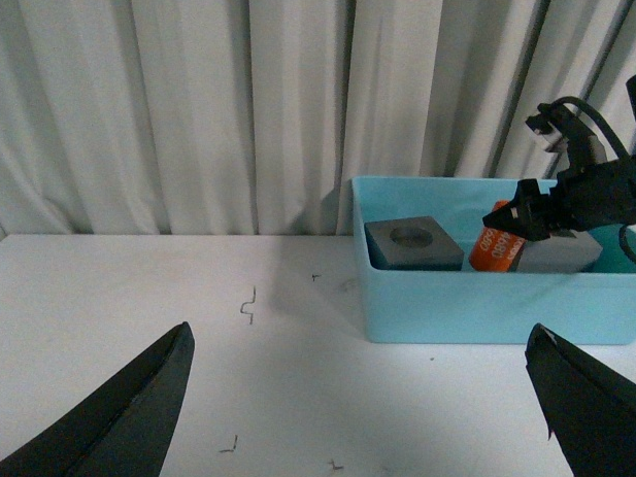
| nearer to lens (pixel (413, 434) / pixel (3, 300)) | pixel (413, 434) |
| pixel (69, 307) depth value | 19.5 inches |
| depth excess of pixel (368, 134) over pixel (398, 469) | 8.5 inches |
